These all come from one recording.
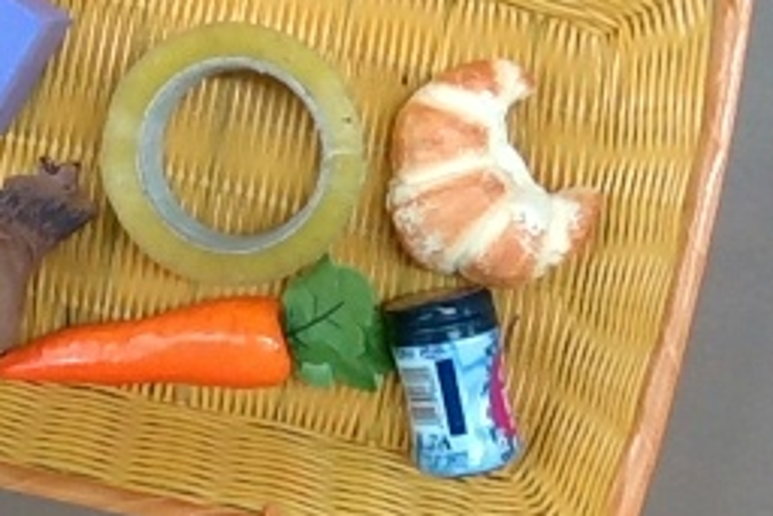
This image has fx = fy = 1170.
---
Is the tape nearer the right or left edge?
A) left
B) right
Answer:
A)
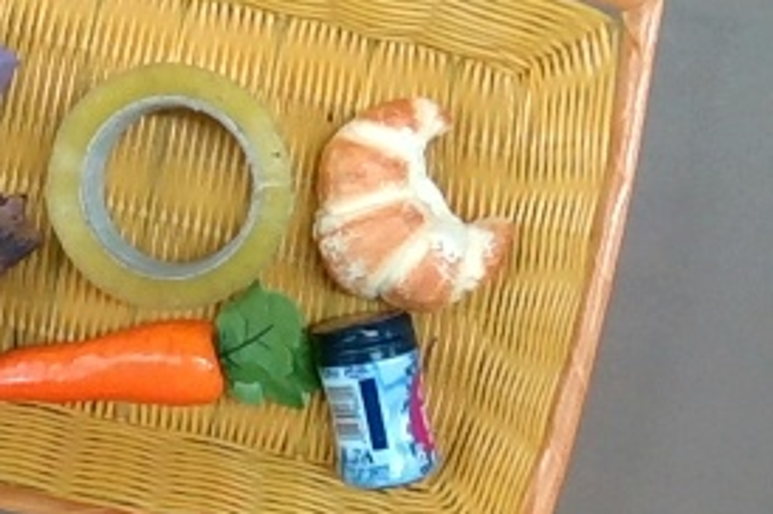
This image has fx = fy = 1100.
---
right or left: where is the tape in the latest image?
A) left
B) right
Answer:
A)
